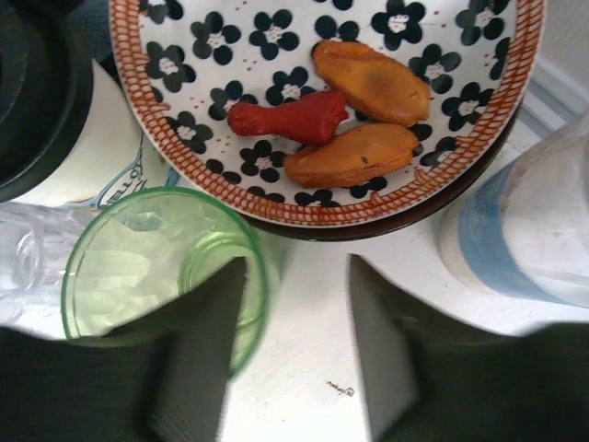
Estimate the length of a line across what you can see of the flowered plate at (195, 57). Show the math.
Physical span ≈ 17.2 cm
Edge pixels: (137, 114), (512, 114)
Apparent span = 512 - 137 = 375 px
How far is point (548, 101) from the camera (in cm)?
20.6
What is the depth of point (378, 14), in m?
0.190
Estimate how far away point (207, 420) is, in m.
0.092
